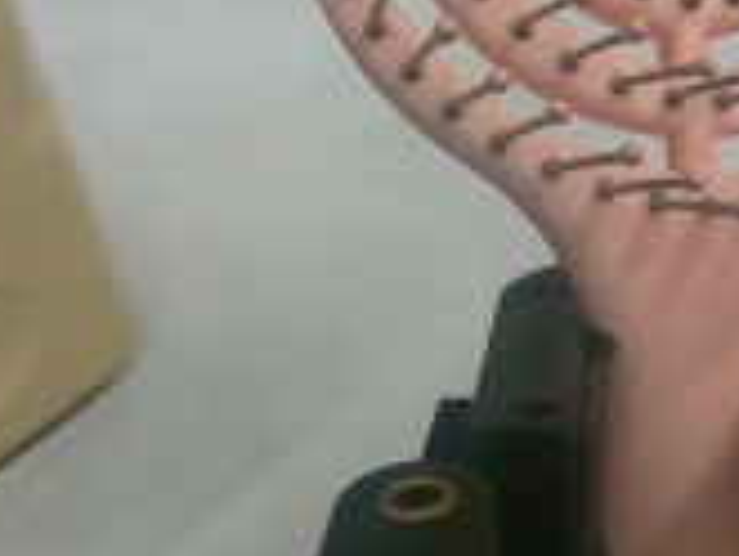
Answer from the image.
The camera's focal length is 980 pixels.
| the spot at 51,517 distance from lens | 243 mm. |
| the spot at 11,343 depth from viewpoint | 230 mm. |
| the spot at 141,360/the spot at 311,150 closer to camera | The spot at 141,360. |
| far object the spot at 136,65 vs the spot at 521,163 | The spot at 136,65. |
